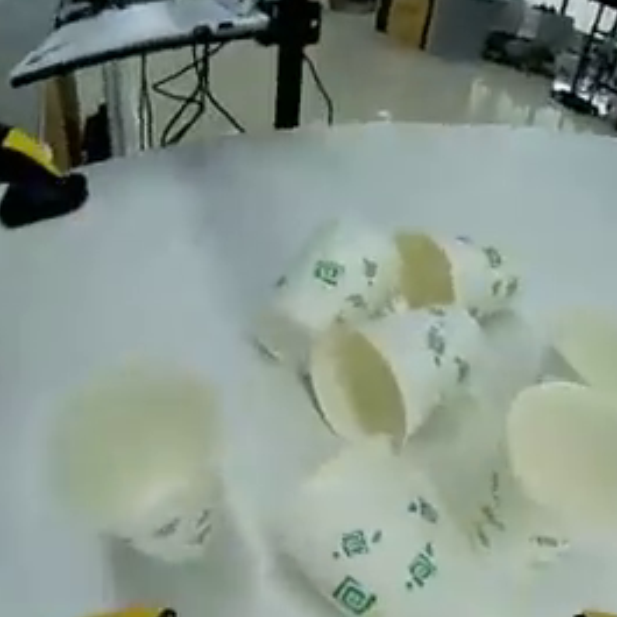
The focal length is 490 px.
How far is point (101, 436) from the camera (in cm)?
16.5
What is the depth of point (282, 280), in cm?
28.1
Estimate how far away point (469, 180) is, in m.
0.523
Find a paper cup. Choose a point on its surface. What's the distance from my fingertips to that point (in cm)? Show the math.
Where the fingertips would meet: at (410, 582), depth ~ 12.8 cm
Paper cup: at (345, 273), depth ~ 28.0 cm
Ahead = object depth - fingertip depth = 28.0 - 12.8 = 15.2 cm
Right of the fingertips ~ -2.5 cm
Down from the fingertips ~ -11.9 cm
Total distance = sqrt(ahead**2 + right**2 + down**2) = sqrt(15.2**2 + (-2.5)**2 + (-11.9)**2) = 19.5 cm
